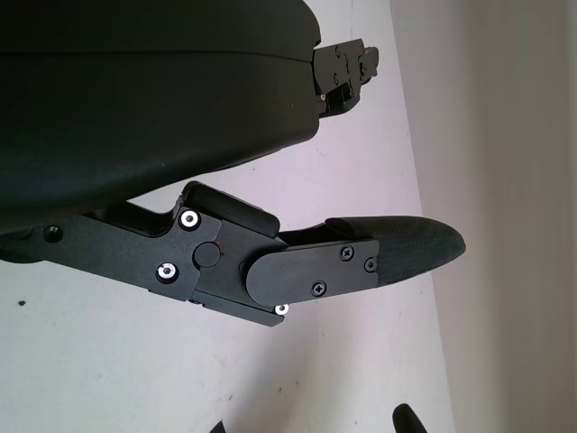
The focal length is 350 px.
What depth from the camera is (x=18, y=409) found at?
0.148m

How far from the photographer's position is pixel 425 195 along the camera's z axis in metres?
0.556

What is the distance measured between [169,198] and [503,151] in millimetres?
455

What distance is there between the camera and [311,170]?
0.340m

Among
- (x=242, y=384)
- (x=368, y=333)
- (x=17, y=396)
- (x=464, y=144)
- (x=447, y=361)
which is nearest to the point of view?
(x=17, y=396)

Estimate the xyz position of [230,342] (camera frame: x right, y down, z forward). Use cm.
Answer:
(-4.1, 9.1, 24.9)

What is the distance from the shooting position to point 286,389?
11.51 inches

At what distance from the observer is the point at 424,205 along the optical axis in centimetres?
56.2

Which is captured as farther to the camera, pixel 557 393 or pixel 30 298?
pixel 557 393

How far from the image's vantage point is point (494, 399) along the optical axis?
596mm

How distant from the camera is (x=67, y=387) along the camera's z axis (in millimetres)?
163

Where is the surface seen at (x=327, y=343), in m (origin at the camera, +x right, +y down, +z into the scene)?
(0.038, 0.127, 0.344)

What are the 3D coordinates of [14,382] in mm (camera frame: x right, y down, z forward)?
(-115, 71, 148)

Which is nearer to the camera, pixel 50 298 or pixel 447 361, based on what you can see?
pixel 50 298

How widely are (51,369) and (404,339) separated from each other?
431mm

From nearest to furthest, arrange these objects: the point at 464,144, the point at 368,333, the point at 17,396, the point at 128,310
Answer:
the point at 17,396 → the point at 128,310 → the point at 368,333 → the point at 464,144

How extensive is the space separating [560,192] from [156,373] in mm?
502

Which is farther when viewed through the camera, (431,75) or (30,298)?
(431,75)

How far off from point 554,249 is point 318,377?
37.1 cm

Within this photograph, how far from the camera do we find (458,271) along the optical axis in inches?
22.02

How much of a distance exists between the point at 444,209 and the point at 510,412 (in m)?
0.367

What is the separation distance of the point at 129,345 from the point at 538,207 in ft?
1.671

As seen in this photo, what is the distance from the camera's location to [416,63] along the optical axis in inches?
20.17
